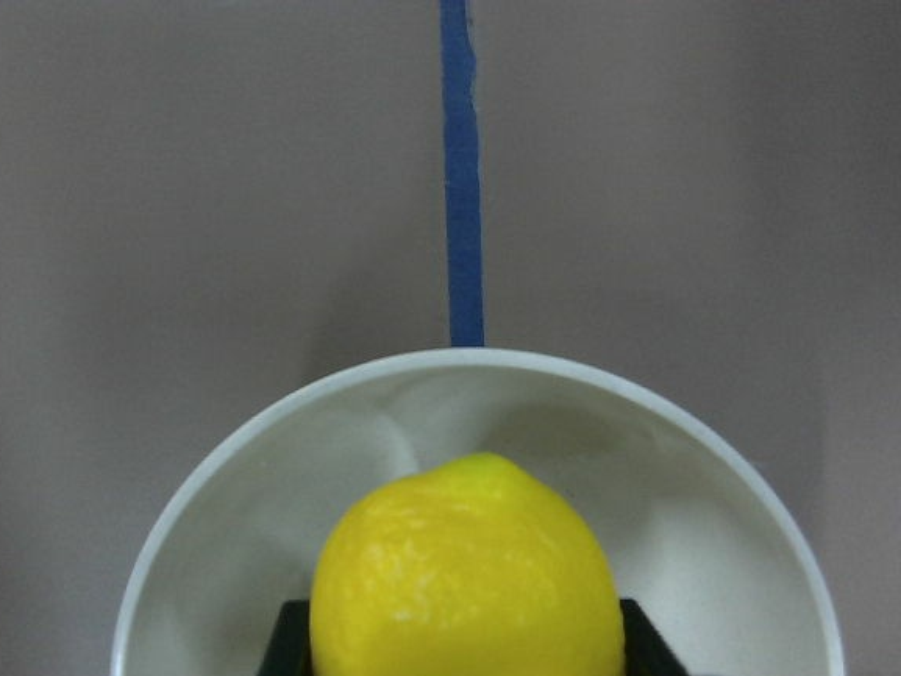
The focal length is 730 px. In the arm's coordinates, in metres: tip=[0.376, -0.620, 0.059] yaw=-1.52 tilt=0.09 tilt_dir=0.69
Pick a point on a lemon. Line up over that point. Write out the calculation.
Lemon: pixel (464, 601)
Spot straight below the gripper: (457, 636)
Offset right in the image ≈ 0.001 m
Offset up in the image ≈ 0.020 m
Image right, in the arm's axes = (cos(yaw), sin(yaw)) = (cos(-1.52), sin(-1.52)) = (0.051, -0.999)
Image up, in the arm's axes = (-sin(yaw), cos(yaw)) = (0.999, 0.051)
Move = offset right · image right + offset up · image up = 0.001 · (0.051, -0.999) + 0.020 · (0.999, 0.051) = (0.020, 0.000) m
Goal = tip + move = (0.376, -0.620) + (0.020, 0.000) = (0.396, -0.620) m
Distance to move = √(0.020² + 0.000²) = 0.02000 m
Lined up already (within 0.02 m)? 0.02000 ≥ 0.02, so no
